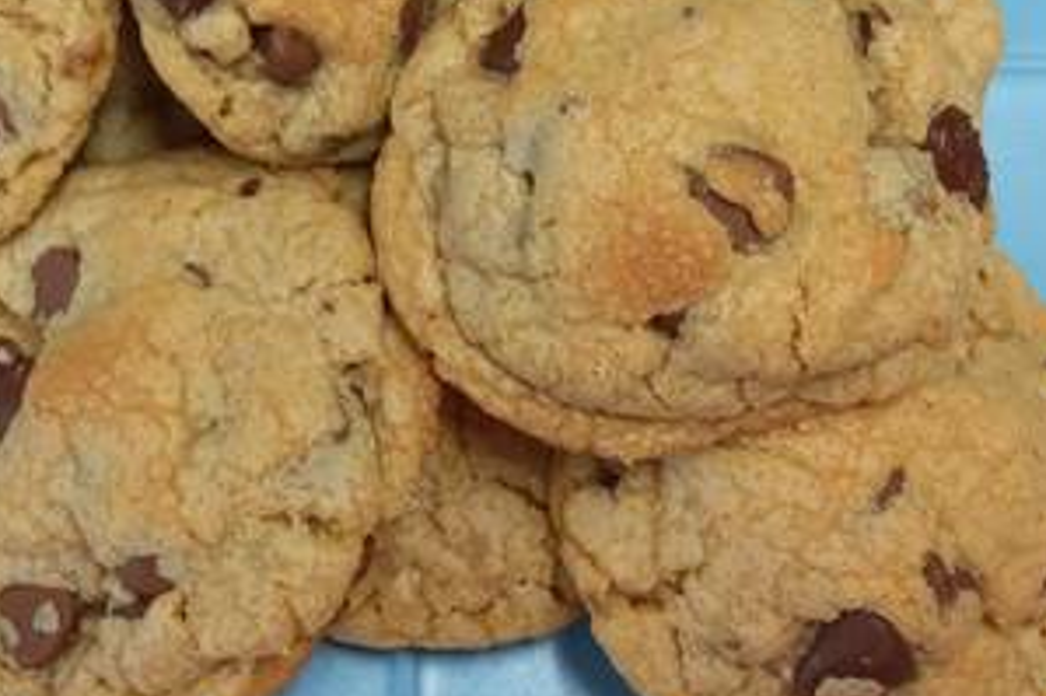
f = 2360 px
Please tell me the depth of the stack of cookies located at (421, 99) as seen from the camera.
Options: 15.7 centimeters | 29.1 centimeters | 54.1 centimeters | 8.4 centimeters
29.1 centimeters
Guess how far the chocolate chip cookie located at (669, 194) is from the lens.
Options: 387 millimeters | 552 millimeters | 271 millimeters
271 millimeters
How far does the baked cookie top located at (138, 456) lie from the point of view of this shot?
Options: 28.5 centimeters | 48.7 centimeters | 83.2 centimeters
28.5 centimeters
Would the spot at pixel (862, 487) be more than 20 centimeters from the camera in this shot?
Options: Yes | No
Yes
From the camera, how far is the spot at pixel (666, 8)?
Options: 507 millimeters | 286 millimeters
286 millimeters
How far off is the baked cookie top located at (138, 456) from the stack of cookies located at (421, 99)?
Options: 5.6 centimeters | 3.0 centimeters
5.6 centimeters
